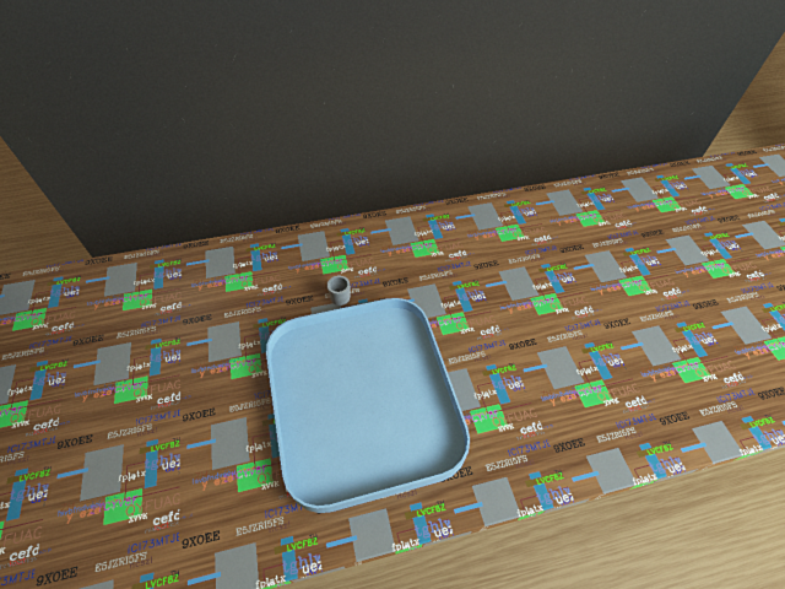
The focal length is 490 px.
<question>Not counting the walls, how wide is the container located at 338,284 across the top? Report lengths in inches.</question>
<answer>around 1.1 inches</answer>
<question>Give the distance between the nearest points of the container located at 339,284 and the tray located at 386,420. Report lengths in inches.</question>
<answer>around 0.8 inches</answer>
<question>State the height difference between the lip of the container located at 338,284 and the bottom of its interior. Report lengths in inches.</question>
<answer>around 1.1 inches</answer>
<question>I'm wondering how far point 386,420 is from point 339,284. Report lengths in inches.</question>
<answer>around 9.1 inches</answer>
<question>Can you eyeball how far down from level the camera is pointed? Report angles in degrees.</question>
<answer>around 54 deg</answer>
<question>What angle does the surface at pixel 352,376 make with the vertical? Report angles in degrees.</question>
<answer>around 90 deg</answer>
